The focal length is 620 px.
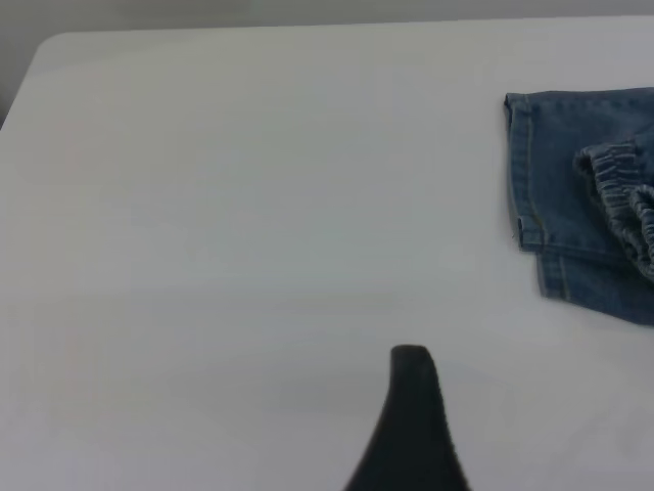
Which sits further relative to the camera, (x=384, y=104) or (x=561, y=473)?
(x=384, y=104)

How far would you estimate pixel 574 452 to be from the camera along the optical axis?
0.43 m

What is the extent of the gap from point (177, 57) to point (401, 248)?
0.35 metres

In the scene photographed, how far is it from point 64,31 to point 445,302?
0.58 meters

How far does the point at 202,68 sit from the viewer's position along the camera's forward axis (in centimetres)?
67.6

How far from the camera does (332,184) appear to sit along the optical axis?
573 millimetres

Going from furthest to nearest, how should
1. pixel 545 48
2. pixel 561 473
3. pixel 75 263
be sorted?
1. pixel 545 48
2. pixel 75 263
3. pixel 561 473

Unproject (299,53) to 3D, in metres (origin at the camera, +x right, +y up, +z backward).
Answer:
(-0.037, 0.218, -0.685)

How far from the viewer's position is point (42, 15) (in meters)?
0.75

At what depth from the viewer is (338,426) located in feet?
1.45

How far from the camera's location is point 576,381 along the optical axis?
45.8 cm

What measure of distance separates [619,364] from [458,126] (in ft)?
0.88

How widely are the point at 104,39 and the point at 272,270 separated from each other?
0.38m

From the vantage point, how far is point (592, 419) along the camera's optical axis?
17.37 inches

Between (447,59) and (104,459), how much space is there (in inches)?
19.89

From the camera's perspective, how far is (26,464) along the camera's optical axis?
0.43 meters

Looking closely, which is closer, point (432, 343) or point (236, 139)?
point (432, 343)

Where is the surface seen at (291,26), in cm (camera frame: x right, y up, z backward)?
(-4.8, 25.9, -71.7)

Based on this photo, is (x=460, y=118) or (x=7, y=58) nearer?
(x=460, y=118)

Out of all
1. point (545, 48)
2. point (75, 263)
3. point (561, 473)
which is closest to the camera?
point (561, 473)

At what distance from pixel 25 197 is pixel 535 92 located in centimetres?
50.0

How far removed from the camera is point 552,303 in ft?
1.63

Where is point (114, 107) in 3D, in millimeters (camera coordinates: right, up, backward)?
(-223, 148, -642)
